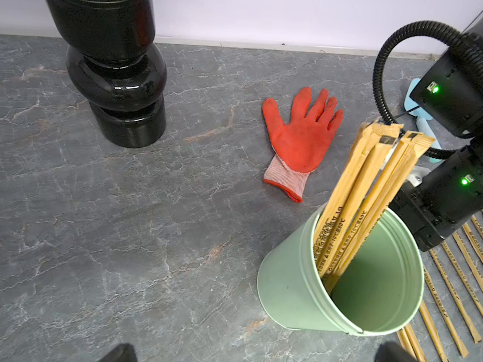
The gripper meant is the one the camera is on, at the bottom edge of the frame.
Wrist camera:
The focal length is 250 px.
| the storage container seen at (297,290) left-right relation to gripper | Right |
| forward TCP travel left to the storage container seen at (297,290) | 10.1 cm |
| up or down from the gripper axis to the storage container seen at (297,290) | Down |
